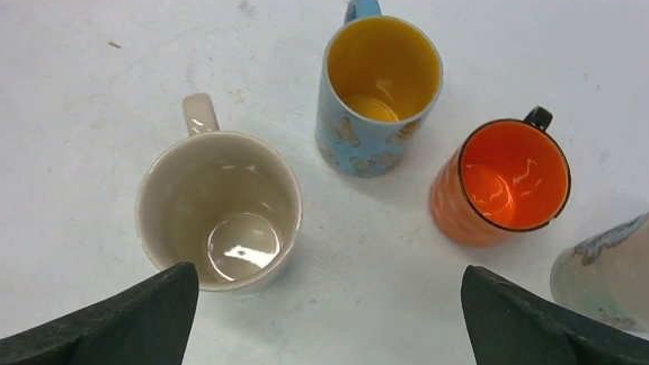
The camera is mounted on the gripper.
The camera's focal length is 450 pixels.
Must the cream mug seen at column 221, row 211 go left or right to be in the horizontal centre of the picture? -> Right
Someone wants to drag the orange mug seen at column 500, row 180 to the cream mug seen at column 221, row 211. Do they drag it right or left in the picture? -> Left
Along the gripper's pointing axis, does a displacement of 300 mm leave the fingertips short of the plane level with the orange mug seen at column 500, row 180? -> Nope
